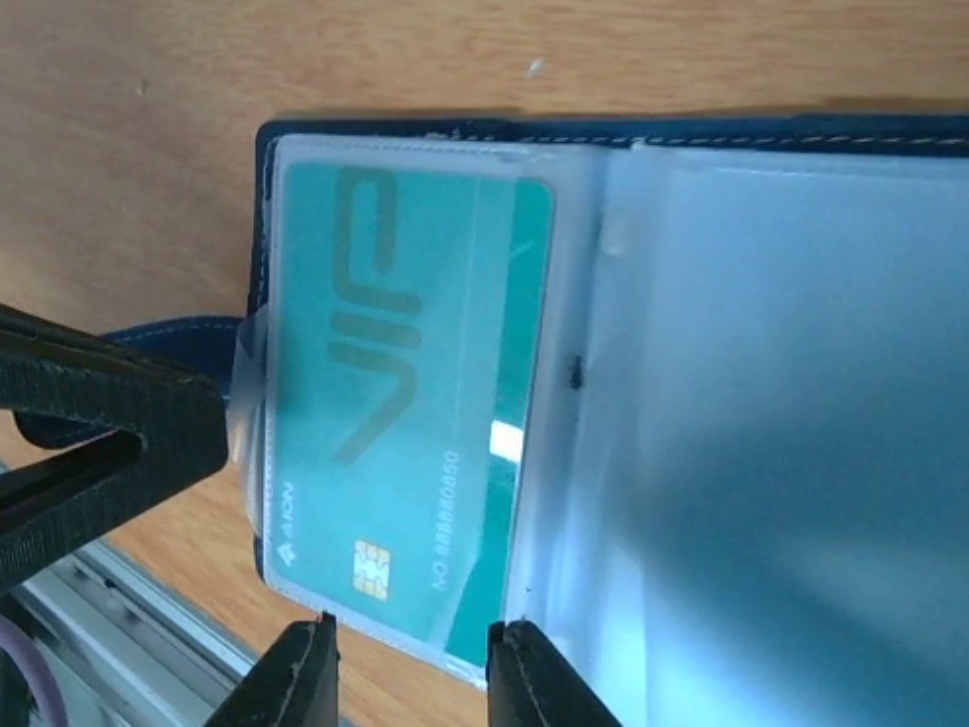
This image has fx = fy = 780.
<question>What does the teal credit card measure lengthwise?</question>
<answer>0.090 meters</answer>
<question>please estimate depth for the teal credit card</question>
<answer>0.132 meters</answer>
